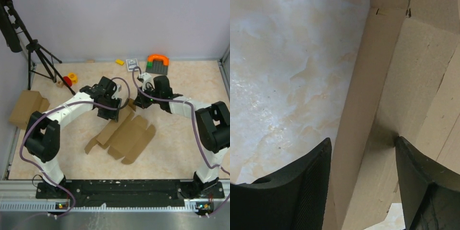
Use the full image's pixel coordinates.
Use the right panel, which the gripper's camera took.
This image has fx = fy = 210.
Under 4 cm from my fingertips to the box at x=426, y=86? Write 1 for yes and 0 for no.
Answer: 0
